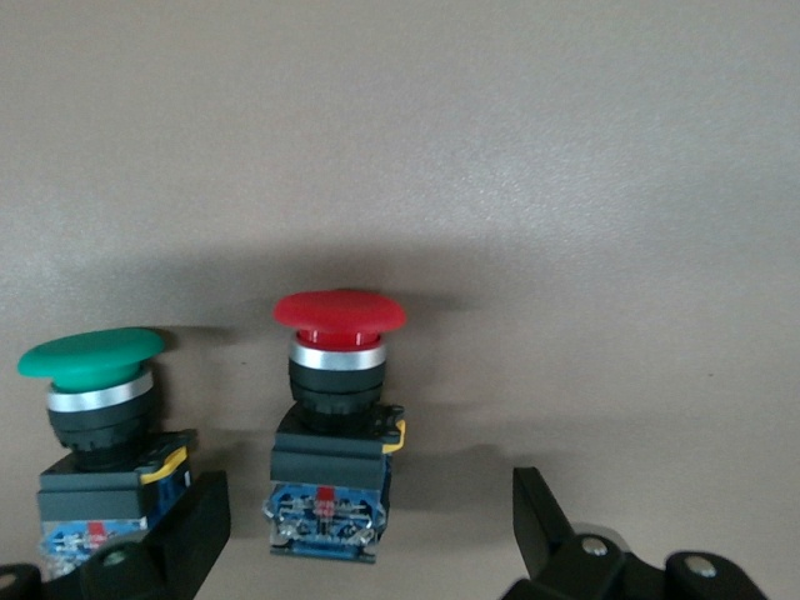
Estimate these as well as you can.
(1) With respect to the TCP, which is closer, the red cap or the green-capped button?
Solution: red cap
